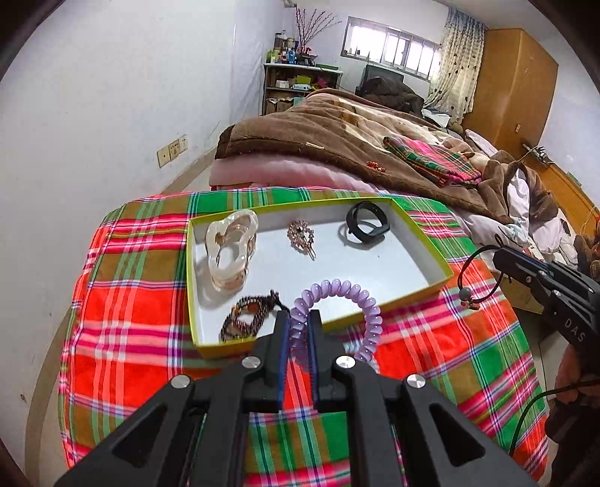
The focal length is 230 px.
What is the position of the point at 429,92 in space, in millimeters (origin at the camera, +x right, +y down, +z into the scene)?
(1456, -1805, 1720)

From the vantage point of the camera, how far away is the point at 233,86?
4.346 feet

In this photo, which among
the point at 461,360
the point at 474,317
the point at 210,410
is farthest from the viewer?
the point at 474,317

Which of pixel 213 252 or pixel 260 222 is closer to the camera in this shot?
pixel 213 252

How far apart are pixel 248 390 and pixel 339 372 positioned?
1.24 inches

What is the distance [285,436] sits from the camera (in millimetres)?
137

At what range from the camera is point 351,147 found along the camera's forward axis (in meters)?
0.547

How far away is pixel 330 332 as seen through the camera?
0.668 feet

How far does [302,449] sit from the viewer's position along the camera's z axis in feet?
0.429

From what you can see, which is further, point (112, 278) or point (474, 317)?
point (474, 317)

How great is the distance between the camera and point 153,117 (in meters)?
0.761

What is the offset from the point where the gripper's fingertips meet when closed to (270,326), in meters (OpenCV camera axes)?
(-0.023, 0.027, 0.068)

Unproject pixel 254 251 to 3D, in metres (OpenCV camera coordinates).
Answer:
(-0.047, -0.006, 0.256)

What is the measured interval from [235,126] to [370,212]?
1.264 feet

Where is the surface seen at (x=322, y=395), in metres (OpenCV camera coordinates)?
(0.008, 0.044, 0.065)

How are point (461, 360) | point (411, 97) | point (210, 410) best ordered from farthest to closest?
point (411, 97) → point (461, 360) → point (210, 410)

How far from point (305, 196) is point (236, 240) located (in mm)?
155

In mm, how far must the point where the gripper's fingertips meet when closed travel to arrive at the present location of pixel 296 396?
83

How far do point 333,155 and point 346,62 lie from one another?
2.339 m

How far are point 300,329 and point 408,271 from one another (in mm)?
205

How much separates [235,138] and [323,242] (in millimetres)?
347

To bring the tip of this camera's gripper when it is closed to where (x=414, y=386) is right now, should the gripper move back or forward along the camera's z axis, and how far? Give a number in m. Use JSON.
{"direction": "back", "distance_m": 0.072}

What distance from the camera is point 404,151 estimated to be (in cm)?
64.7

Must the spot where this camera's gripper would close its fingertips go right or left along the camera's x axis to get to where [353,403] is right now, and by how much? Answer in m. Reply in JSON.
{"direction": "right", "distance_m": 0.017}

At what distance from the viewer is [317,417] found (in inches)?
5.93

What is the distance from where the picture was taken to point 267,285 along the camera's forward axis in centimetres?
22.9

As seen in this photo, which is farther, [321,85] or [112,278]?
[321,85]
